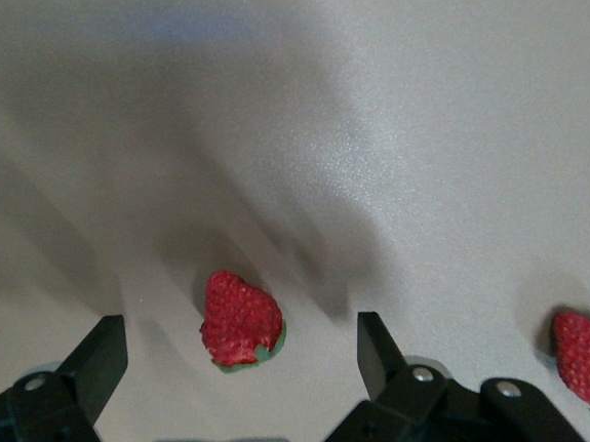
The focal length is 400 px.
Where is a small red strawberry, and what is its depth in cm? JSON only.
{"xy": [573, 328], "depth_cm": 15.4}
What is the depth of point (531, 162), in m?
0.148
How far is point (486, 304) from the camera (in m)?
0.160
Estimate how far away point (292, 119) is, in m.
0.142
